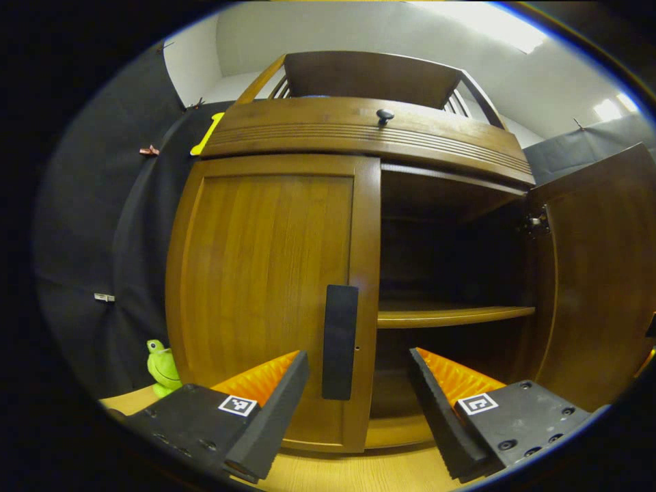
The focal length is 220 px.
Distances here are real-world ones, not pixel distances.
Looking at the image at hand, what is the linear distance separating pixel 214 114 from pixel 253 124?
847mm

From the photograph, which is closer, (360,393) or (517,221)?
(360,393)

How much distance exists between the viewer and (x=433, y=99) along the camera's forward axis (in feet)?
1.824

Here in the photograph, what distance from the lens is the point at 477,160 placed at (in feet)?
0.819

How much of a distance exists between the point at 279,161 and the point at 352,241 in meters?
0.154

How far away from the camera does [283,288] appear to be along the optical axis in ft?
0.777

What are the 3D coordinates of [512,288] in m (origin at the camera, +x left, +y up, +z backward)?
(-0.329, -0.086, -0.282)

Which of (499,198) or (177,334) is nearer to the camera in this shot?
(177,334)

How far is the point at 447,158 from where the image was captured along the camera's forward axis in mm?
253

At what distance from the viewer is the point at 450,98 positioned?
0.538 metres

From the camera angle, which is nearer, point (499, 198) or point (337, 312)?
point (337, 312)

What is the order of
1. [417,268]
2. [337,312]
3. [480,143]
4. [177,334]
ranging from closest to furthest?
[337,312] → [177,334] → [480,143] → [417,268]

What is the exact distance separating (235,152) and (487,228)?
1.671ft

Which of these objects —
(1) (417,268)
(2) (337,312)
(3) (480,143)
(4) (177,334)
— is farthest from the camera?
(1) (417,268)

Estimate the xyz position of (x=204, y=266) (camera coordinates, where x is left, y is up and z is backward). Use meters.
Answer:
(0.157, -0.029, -0.244)

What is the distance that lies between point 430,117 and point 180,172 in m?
0.904

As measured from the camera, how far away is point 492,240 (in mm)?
364

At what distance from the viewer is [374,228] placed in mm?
242

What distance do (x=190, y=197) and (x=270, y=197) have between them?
4.92 inches

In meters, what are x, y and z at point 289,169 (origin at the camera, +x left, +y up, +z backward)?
(0.051, 0.111, -0.263)

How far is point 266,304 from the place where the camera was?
0.234m

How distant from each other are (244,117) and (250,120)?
0.021 m

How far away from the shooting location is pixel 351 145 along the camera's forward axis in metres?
0.265
